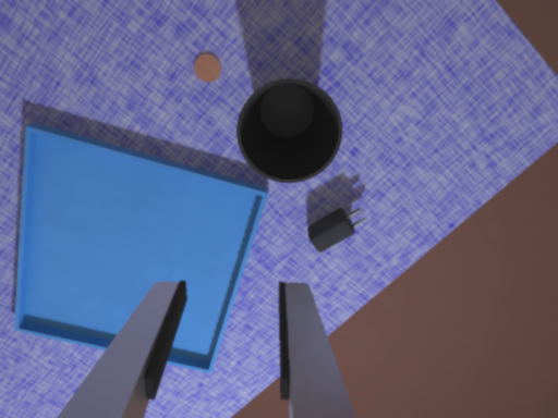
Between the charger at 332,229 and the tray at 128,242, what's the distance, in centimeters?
23.1 cm
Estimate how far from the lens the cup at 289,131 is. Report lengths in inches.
16.5 in
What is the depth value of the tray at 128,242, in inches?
18.6 in
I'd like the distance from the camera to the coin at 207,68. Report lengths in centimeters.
39.7 cm
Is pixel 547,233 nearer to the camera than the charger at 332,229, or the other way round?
the charger at 332,229
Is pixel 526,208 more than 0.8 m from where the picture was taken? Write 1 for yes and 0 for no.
1
